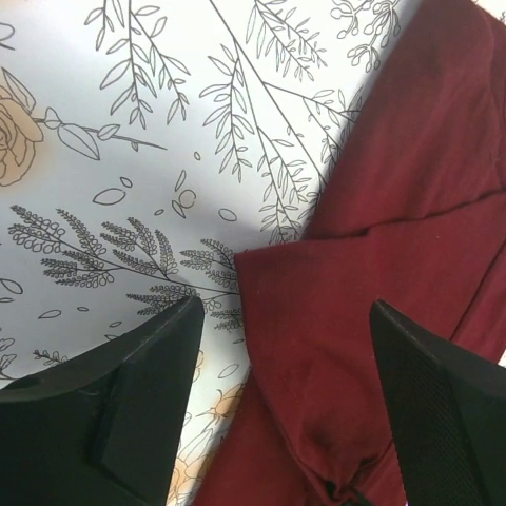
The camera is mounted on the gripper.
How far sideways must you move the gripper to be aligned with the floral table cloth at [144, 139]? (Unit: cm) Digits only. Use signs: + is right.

-3.8

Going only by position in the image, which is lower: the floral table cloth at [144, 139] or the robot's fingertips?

The robot's fingertips.

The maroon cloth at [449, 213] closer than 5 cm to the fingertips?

Nope.

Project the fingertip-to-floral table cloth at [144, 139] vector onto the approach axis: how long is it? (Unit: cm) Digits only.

1.7

